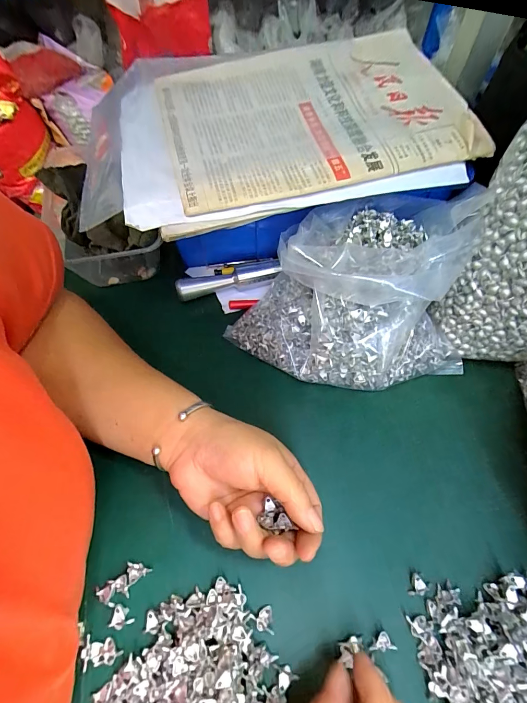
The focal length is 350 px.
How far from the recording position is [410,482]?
286 millimetres

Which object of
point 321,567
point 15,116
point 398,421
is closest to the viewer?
point 321,567

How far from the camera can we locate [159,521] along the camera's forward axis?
0.879 feet

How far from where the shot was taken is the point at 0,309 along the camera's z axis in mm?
197

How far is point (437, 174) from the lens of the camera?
302mm

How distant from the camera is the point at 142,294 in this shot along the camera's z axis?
361 millimetres

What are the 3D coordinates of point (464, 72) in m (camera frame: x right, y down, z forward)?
(0.197, -0.272, 0.344)

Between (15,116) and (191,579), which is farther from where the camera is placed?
(15,116)

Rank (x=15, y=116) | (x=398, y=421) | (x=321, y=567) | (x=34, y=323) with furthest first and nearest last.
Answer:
(x=15, y=116)
(x=398, y=421)
(x=321, y=567)
(x=34, y=323)

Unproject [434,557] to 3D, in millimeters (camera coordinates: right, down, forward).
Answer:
(126, 152, 260)

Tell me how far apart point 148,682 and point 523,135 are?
440 millimetres

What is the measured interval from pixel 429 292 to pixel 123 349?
9.72 inches

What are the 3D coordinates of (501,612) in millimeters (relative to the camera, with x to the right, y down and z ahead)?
(157, 172, 233)

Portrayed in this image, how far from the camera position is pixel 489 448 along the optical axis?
11.68 inches

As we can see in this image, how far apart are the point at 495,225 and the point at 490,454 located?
0.184 m

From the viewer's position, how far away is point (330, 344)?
0.293 meters

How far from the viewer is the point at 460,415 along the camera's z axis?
12.00 inches

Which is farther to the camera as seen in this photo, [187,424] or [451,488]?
[451,488]

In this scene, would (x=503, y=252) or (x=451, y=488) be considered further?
(x=451, y=488)

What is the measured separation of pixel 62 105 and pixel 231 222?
66.80 inches

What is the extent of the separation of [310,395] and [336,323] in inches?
2.68

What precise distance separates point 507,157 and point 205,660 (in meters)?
0.396

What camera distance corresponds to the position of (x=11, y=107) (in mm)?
1254
